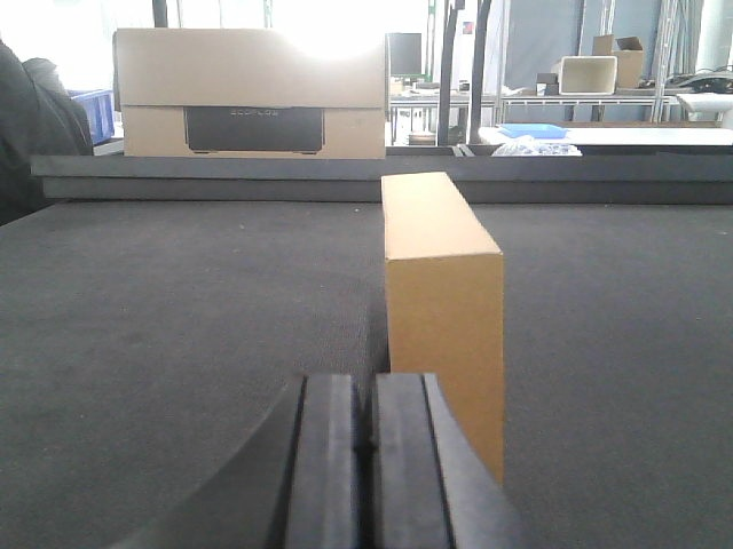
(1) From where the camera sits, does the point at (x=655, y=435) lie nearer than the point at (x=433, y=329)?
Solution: No
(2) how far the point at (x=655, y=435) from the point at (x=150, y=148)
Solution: Roughly 0.921 meters
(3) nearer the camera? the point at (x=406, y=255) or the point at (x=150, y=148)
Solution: The point at (x=406, y=255)
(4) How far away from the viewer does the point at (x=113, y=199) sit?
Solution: Roughly 1.073 meters
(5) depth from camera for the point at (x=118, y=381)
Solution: Roughly 0.451 meters
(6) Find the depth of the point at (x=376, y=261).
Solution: Roughly 0.715 meters
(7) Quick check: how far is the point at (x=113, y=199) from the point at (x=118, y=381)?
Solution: Roughly 0.707 meters
